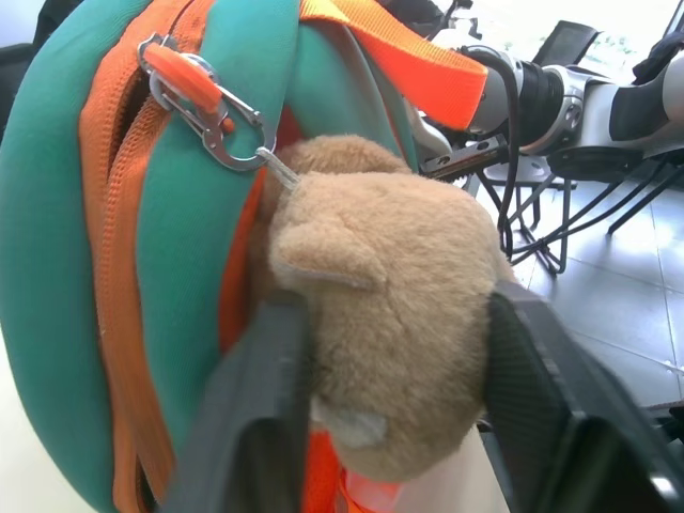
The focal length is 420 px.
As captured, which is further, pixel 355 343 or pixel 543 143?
pixel 543 143

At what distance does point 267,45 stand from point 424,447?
0.314 ft

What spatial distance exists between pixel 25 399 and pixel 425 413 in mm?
98

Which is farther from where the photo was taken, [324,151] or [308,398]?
[324,151]

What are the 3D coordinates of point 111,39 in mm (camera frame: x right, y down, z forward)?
(-54, -51, 97)

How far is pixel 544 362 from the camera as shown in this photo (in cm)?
6.6

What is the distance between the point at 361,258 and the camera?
8.1 centimetres

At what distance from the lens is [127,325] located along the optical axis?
0.296ft

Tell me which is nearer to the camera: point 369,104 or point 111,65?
point 111,65

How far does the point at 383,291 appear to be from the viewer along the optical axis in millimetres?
82

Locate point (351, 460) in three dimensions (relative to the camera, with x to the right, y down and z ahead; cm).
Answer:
(0.2, 4.3, 8.9)

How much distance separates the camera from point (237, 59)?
95mm

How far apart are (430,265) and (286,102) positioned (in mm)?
60

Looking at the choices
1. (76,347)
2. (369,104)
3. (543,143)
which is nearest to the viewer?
(76,347)

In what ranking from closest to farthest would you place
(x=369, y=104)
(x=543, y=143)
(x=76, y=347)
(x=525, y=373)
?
1. (x=525, y=373)
2. (x=76, y=347)
3. (x=369, y=104)
4. (x=543, y=143)

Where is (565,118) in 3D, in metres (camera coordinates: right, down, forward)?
(0.175, -0.110, 0.326)

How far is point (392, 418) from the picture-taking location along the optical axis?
0.267ft

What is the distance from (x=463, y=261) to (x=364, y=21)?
0.320 feet

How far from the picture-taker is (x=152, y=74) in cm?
9.1

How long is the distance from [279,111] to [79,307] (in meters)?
0.07

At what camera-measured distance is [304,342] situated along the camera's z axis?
74 mm

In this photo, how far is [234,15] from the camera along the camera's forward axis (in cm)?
9.8

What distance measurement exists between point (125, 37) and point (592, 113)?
0.34 m
